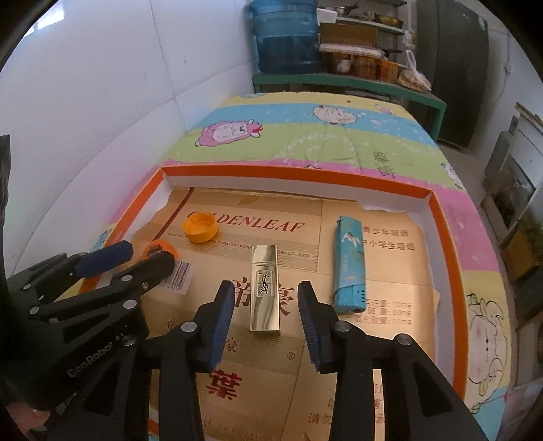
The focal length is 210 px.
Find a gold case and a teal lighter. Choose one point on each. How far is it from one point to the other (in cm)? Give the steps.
Gold case: at (265, 288), depth ≈ 12.8 cm
Teal lighter: at (349, 264), depth ≈ 13.9 cm
Offset in the image plane ≈ 6.0 cm
Depth offset = 13.9 − 12.8 = 1.1 cm
Total distance = √(offset in the image plane² + depth offset²) = √(6.0² + 1.1²) = 6.1 cm
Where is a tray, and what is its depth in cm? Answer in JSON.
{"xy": [445, 244], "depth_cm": 12.8}
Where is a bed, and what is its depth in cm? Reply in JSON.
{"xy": [305, 136], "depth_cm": 29.4}
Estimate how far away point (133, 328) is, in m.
0.071
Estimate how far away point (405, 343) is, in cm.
6.2
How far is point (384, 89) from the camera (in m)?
0.564
